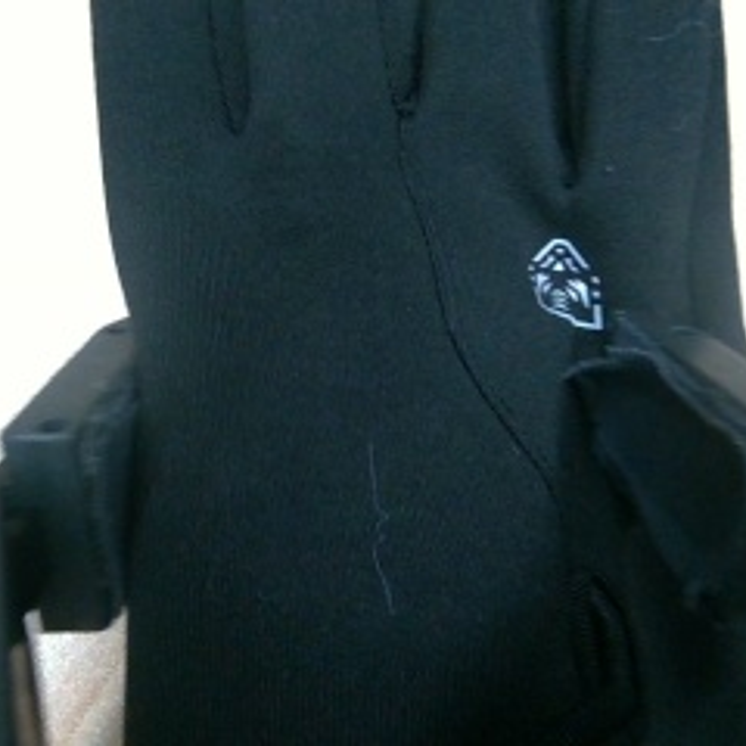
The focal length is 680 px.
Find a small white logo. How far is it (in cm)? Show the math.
Pixel: (567, 287)
Opposite edges: (541, 249), (596, 332)
Span in pixels = √((596 - 541)² + (332 - 249)²) = 100 px
True span ≈ 1.4 cm
Depth = focal length × true span / span in pixels = 680 × 1.4 / 100 = 9.5 cm
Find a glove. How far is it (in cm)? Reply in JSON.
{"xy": [371, 386], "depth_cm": 9.3}
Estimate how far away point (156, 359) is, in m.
0.093
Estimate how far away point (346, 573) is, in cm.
8.7
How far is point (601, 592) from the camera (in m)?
0.090
